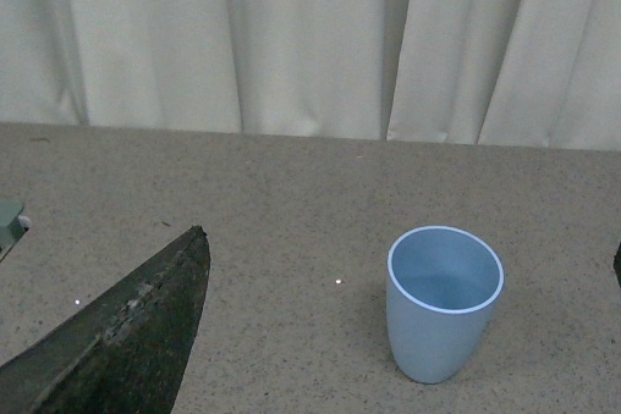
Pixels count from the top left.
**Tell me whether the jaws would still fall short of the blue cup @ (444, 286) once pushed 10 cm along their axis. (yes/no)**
Yes

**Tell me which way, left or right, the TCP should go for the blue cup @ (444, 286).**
Right

